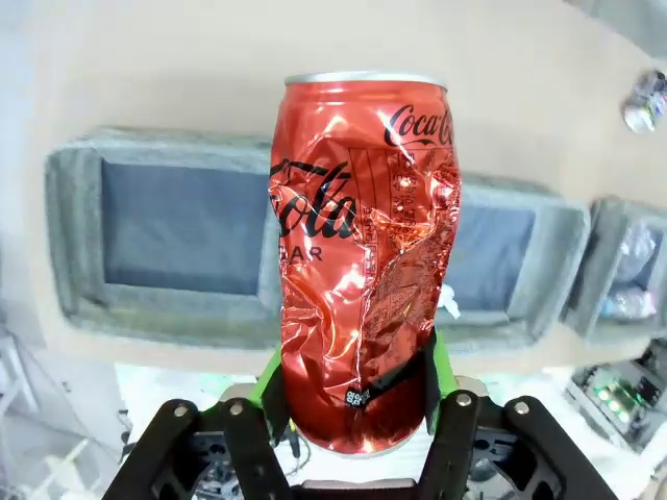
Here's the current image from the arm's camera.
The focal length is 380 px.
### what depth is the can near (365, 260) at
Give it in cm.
around 10.1 centimetres

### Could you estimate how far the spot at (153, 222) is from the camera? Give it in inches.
around 16.2 inches

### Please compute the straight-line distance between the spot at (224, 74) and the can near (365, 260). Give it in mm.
around 355 millimetres

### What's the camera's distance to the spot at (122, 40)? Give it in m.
around 0.328 metres

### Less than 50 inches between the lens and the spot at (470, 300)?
yes

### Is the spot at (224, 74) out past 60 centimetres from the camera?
no

